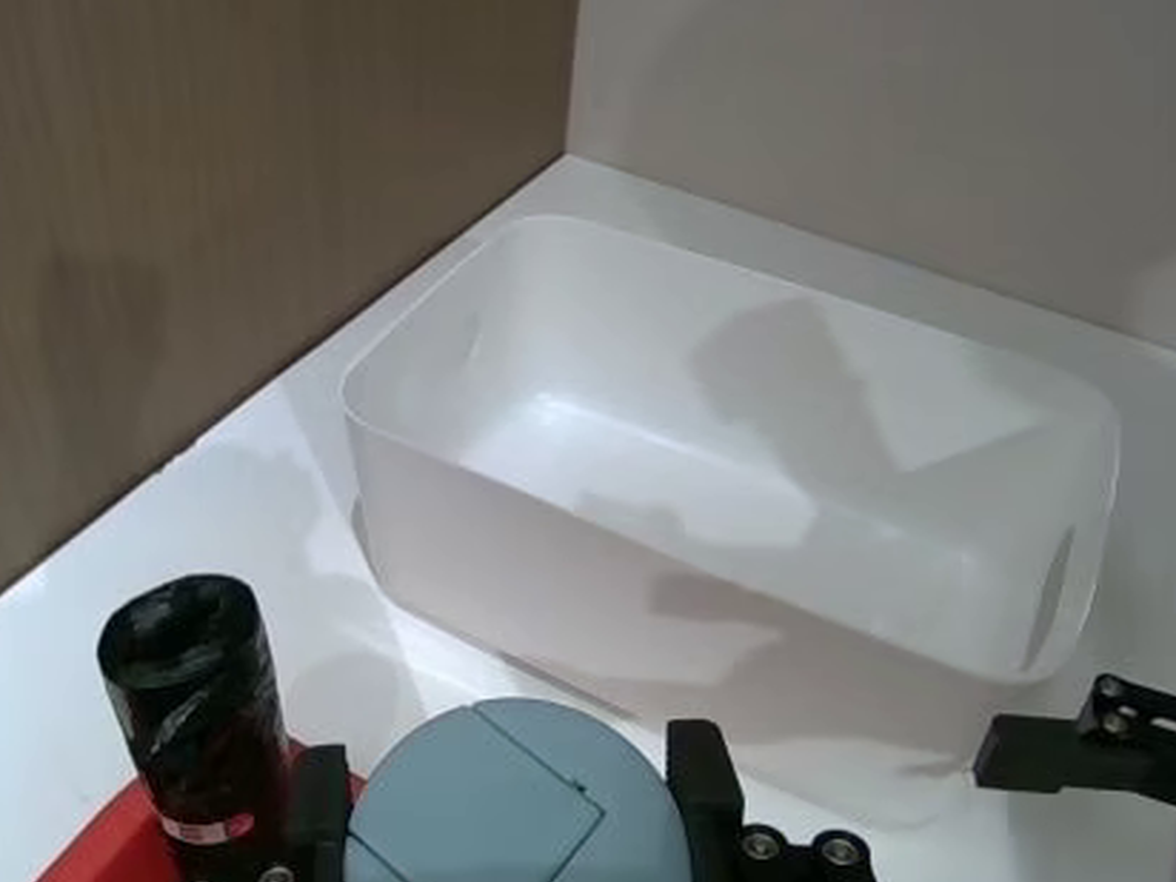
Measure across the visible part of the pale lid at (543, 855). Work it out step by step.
True size ≈ 4.9 cm
Edges: (343, 874), (684, 842)
Apparent size = √((684 − 343)² + (874 − 842)²) = 342 px
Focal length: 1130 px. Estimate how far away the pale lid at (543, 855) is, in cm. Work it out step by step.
Distance = focal length × true size / apparent size = 1130 × 4.9 / 342 = 16.2 cm
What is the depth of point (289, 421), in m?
0.65
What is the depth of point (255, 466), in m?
0.62
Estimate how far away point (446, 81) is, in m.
0.70
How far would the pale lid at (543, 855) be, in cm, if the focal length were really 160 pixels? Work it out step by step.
Distance = focal length × true size / apparent size = 160 × 4.9 / 342 = 2.3 cm
